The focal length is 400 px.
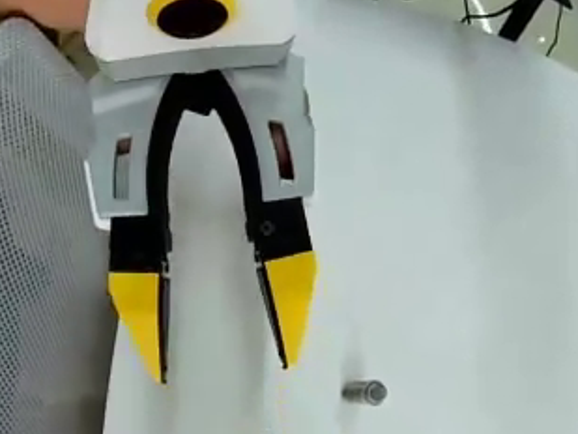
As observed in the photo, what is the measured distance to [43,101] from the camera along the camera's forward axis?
226 mm

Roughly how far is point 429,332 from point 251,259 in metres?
0.148

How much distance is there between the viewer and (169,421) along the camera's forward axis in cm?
23.6

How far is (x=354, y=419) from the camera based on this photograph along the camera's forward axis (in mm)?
250

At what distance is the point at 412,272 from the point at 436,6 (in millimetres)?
1979

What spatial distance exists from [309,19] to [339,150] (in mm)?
195

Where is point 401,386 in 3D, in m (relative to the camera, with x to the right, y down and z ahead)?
(0.085, 0.121, 0.264)

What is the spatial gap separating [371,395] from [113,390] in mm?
178

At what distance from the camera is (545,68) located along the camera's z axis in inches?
18.68

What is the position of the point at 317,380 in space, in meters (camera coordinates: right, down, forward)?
(0.021, 0.113, 0.260)

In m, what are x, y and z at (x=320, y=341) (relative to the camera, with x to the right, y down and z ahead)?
(0.024, 0.088, 0.273)

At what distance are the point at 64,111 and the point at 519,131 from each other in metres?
0.448

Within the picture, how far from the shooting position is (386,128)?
366mm

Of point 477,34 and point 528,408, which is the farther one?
point 477,34

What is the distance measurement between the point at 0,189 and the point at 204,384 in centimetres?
19.3

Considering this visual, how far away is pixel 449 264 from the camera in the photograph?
31.2 centimetres

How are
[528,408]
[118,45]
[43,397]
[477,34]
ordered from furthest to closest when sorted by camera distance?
[477,34] → [528,408] → [43,397] → [118,45]

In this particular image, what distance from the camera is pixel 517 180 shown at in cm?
36.4

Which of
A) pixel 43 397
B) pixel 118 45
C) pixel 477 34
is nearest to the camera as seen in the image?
pixel 118 45

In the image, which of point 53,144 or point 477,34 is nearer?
point 53,144

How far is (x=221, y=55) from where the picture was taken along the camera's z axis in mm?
141

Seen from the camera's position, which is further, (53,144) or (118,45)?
(53,144)

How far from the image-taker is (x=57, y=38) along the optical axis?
22.0 centimetres
